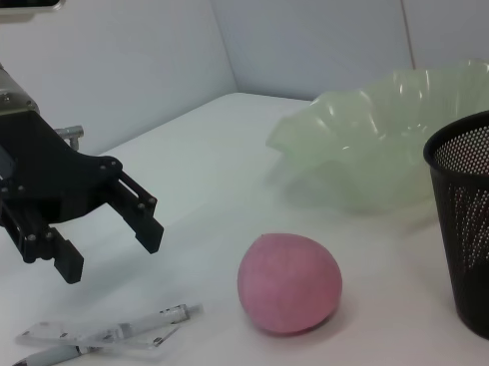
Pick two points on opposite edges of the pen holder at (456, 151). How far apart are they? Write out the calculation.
Real span ≈ 10.6 cm
Opposite edges: (456, 121), (456, 307)
Apparent span = 307 - 121 = 186 px
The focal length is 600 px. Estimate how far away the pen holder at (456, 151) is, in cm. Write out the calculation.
Depth = focal length * real span / apparent span = 600 * 10.6 / 186 = 34.2 cm
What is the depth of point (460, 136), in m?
0.343
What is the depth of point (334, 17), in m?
0.714
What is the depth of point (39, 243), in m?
0.385
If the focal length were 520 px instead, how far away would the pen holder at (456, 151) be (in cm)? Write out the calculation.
Depth = focal length * real span / apparent span = 520 * 10.6 / 186 = 29.6 cm
